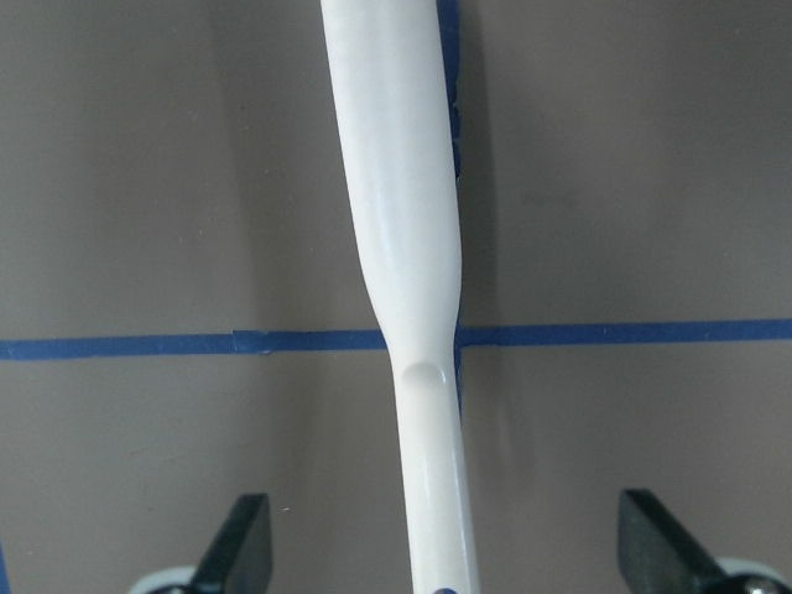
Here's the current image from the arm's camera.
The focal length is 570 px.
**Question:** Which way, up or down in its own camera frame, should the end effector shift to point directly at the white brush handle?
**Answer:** Up.

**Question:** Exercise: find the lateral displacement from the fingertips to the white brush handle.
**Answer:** Left: 1.7 centimetres.

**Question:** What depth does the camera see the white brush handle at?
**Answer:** Approximately 19.2 centimetres.

